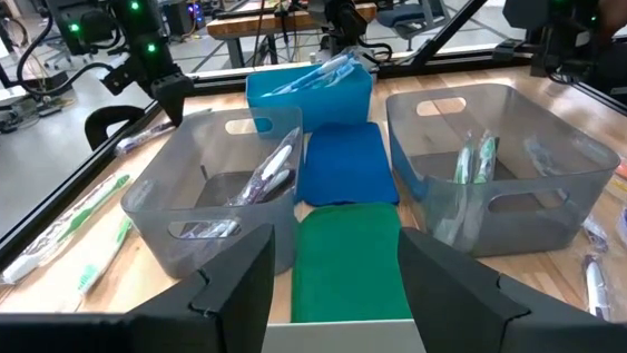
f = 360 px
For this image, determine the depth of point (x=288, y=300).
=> ~28.9 cm
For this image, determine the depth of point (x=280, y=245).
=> ~29.8 cm
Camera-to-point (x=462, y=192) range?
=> ~26.8 cm
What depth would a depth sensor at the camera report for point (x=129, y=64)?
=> ~52.0 cm
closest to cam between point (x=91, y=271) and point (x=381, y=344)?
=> Point (x=381, y=344)
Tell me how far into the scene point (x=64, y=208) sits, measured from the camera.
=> ~43.5 cm
